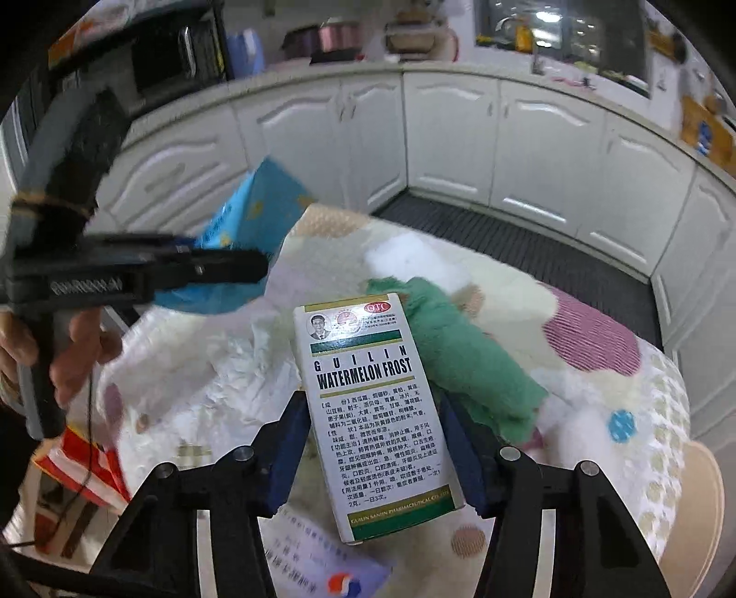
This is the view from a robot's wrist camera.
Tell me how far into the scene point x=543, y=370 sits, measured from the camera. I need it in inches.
Close to 7.3 in.
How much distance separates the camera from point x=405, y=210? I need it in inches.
It's roughly 52.0 in from the lens.
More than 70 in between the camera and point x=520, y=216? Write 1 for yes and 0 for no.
0
